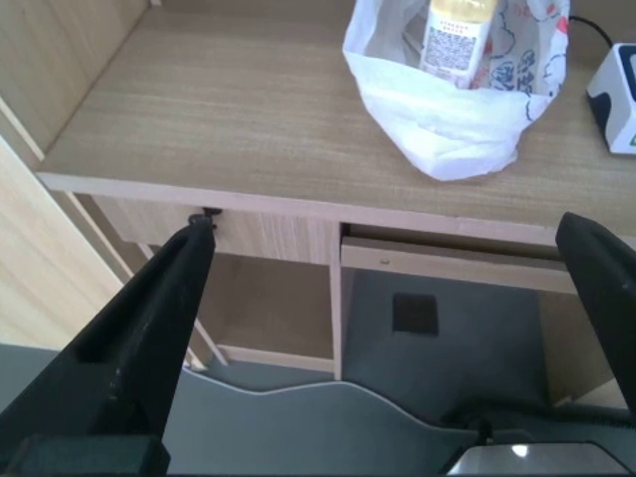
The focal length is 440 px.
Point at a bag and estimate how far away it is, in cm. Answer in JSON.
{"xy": [454, 127], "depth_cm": 41.4}
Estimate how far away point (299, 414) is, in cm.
98.0
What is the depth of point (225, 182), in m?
0.435
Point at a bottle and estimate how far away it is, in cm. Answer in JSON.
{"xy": [460, 24], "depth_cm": 39.5}
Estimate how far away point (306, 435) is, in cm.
95.4
